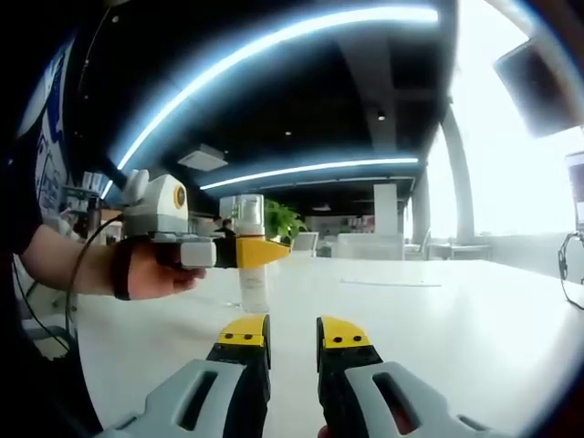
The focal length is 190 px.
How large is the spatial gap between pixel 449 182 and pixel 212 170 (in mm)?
4626

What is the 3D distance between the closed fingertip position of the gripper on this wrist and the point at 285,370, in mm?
83

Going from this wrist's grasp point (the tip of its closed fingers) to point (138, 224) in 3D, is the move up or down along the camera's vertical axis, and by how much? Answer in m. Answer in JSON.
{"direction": "up", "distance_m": 0.057}

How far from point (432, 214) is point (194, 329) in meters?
3.965

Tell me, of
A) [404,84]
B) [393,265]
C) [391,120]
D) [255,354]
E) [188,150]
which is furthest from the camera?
[188,150]

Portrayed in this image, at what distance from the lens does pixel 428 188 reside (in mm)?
3281

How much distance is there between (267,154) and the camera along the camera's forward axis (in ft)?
11.880

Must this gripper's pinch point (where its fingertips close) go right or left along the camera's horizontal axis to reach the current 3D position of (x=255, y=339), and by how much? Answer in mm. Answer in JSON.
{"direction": "left", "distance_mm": 32}

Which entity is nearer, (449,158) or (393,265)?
(393,265)

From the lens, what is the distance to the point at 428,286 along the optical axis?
400mm

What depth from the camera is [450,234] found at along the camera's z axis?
6.979 ft

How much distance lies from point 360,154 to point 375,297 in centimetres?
363.2

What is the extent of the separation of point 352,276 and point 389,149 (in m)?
3.410

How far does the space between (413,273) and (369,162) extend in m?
3.494

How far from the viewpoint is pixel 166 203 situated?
0.539 ft

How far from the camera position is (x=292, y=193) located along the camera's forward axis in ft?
17.329

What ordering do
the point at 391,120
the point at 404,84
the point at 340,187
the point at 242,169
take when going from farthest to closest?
the point at 340,187 > the point at 242,169 > the point at 391,120 > the point at 404,84

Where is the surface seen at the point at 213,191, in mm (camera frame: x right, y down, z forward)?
(-2432, -947, 4959)

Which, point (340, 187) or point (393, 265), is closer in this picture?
point (393, 265)

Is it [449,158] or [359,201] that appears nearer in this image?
[449,158]

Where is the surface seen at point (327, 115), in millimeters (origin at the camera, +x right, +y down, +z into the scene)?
(394, -1623, 2522)

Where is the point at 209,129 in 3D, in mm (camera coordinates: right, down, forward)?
(-1540, -1626, 2729)

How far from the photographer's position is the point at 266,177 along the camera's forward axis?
4.577 m

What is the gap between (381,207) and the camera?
467.9 centimetres

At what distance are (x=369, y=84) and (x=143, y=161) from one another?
4.711 m

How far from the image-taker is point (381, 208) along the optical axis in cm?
467.6

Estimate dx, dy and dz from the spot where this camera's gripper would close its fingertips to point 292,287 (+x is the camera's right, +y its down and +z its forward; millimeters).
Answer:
(-31, 97, 325)
